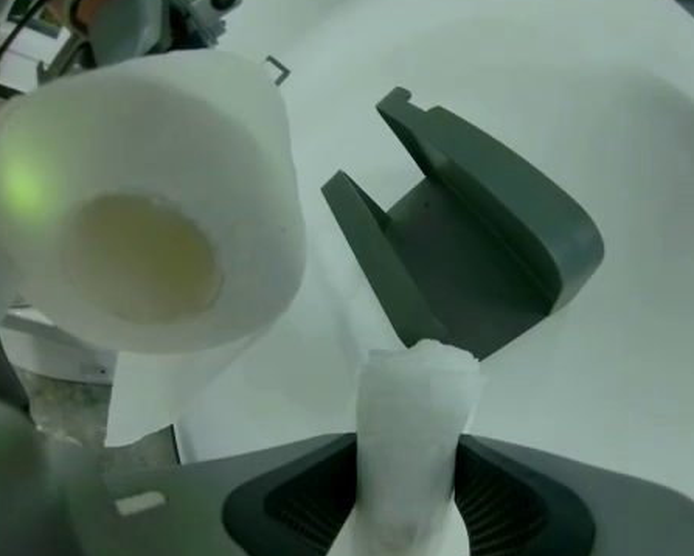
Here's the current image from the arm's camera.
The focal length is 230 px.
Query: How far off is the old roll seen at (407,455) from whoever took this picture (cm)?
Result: 6.9
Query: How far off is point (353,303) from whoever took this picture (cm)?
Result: 23.3
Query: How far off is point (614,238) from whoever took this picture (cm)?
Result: 9.6
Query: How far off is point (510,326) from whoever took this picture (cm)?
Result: 13.0
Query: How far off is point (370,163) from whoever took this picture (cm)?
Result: 27.9
